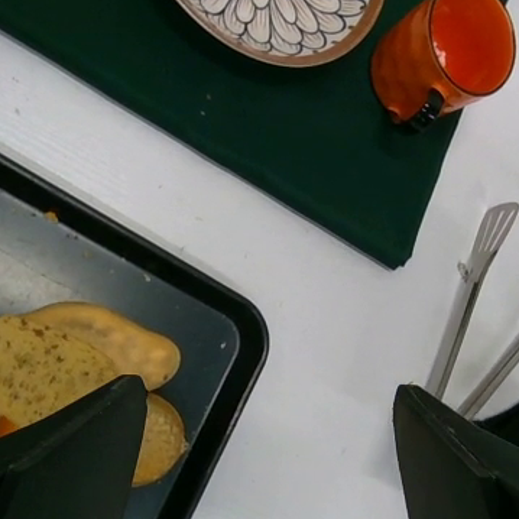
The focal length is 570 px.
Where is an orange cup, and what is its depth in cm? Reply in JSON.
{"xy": [454, 25], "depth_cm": 45.4}
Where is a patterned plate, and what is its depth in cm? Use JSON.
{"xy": [281, 19], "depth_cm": 43.9}
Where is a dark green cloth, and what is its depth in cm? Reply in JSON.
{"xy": [310, 135], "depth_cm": 45.7}
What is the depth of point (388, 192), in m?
0.49
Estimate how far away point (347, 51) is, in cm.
43.3
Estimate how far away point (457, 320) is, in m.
0.54
